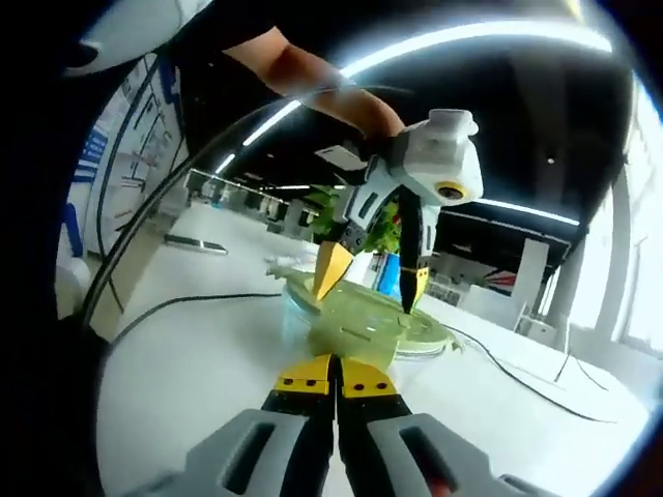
Operator: Less than 20 cm from the camera: is that where the surface at x=483, y=381 is?
a. Yes
b. No
Robot: b
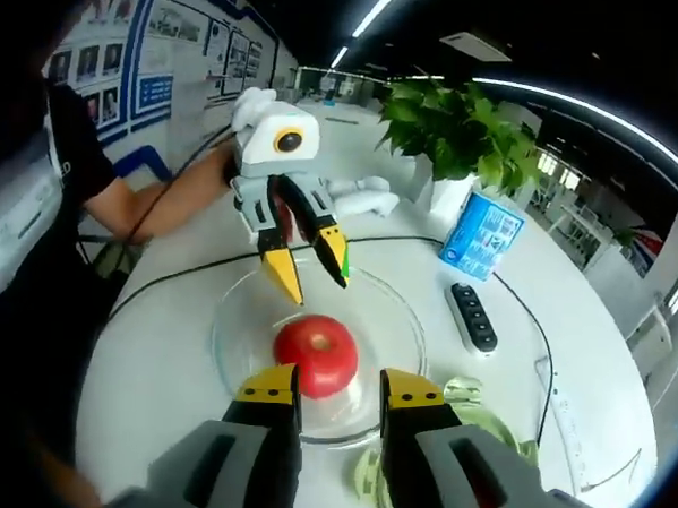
Operator: Less than 10 cm from the camera: is that where the tomato located at x=315, y=354 is?
a. Yes
b. No
Robot: b
